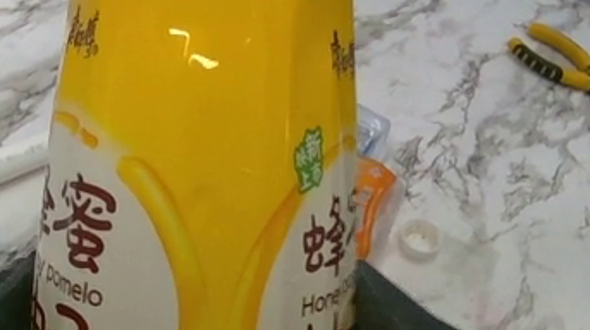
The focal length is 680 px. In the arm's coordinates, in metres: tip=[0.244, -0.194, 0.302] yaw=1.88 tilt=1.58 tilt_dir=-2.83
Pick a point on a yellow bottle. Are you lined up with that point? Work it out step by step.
Yellow bottle: pixel (196, 260)
Spot straight below the gripper: (193, 275)
Error right in the picture ≈ 0.000 m
Error up in the picture ≈ -0.022 m (as if seen from straight overhead; perspective puts the point's pixel above the landing spot)
Picture right, in the arm's axes = (cos(yaw), sin(yaw)) = (cos(1.88), sin(1.88)) = (-0.304, 0.953)
Picture up, in the arm's axes = (-sin(yaw), cos(yaw)) = (-0.953, -0.304)
Move = error right * picture right + error up * picture up = 0.000 * (-0.304, 0.953) + (-0.022) * (-0.953, -0.304) = (0.021, 0.007) m
Target = tip + move = (0.244, -0.194) + (0.021, 0.007) = (0.265, -0.187) m
Distance to move = sqrt(0.021^2 + 0.007^2) = 0.022 m
Lined up (within 0.02 m)? 0.022 >= 0.02, so no
